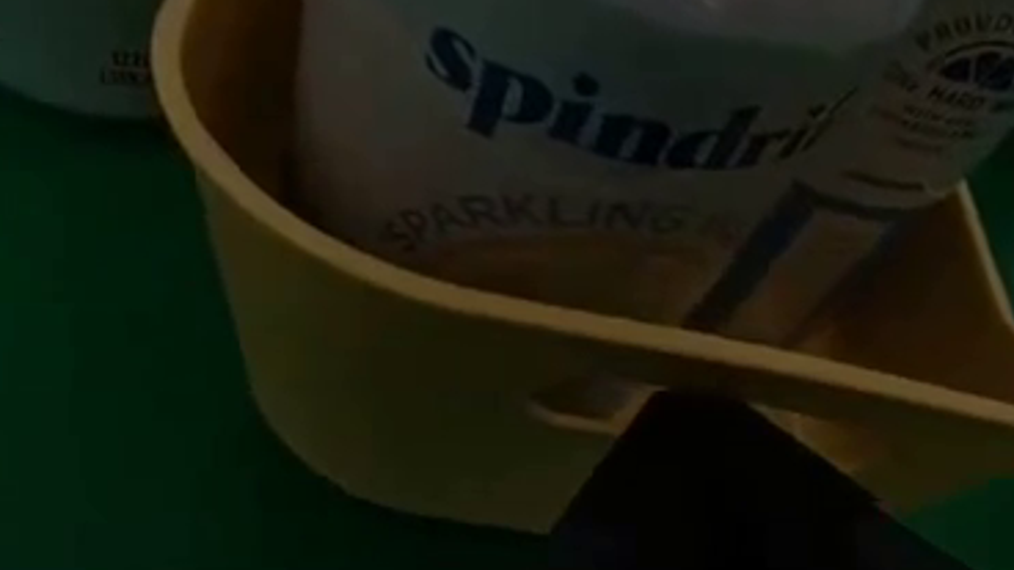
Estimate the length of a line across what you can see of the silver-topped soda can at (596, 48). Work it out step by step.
Actual size ≈ 6.9 cm
Edge pixels: (304, 48), (885, 48)
Size in the image = 885 − 304 = 581 px
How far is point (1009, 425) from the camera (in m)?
0.105
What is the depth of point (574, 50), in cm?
8.9
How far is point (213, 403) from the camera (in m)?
0.159
